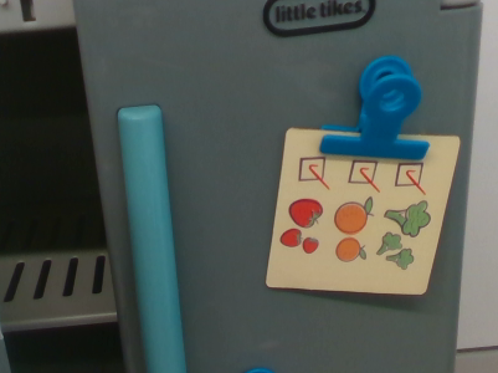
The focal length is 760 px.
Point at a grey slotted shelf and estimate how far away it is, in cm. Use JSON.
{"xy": [54, 287], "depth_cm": 49.4}
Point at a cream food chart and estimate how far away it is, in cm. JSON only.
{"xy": [360, 210], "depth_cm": 35.2}
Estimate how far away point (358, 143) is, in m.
0.338
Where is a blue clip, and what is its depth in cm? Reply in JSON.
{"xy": [388, 107], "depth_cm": 33.0}
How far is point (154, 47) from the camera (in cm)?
33.1
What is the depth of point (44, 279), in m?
0.510
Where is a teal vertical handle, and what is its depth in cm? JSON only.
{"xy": [153, 287], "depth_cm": 34.7}
